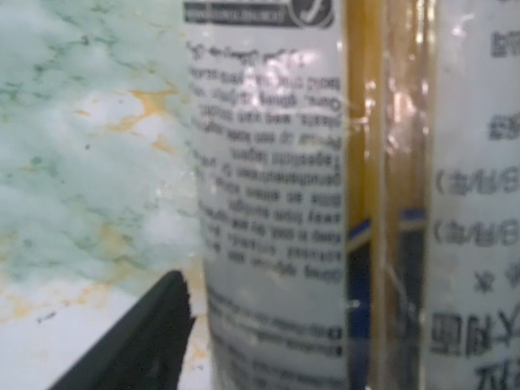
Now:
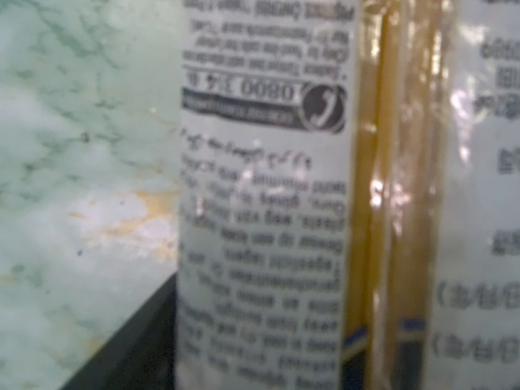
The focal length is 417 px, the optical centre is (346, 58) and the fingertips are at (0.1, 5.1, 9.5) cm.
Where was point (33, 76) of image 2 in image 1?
out of view
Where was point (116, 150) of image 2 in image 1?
[112, 52]
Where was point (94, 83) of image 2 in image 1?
out of view
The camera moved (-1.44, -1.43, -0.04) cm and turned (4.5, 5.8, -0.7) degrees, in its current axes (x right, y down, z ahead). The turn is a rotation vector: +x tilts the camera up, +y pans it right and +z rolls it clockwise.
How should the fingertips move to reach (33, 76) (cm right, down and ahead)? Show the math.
Match in image 1: out of view, so can't triangulate
Estimated depth ≈ 9.5 cm
Right of the camera = (x - centre x) · depth / focal length = (33 - 346) · 9.5 / 417 = -7.1 cm
Down from the camera = (y - centre y) · depth / focal length = (76 - 58) · 9.5 / 417 = 0.4 cm
From the fingertips = (right, down, depth) - fingertips = (-7.1, 0.4, 9.5) - (0.1, 5.1, 9.5) = (-7.2, -4.7, 0.0) cm
If I closed now, would that point be between the fingertips? no
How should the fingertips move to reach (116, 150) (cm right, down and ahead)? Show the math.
Match in image 1: (112, 52)
Lens distortion: small, but non-square pixels can throw off triangulation
Estimated depth ≈ 9.6 cm
Right of the camera = (x - centre x) · depth / focal length = (116 - 346) · 9.6 / 417 = -5.3 cm
Down from the camera = (y - centre y) · depth / focal length = (150 - 58) · 9.6 / 417 = 2.1 cm
From the fingertips = (right, down, depth) - fingertips = (-5.3, 2.1, 9.6) - (0.1, 5.1, 9.5) = (-5.4, -3.0, 0.1) cm
If I closed now, would that point be between the fingertips? no
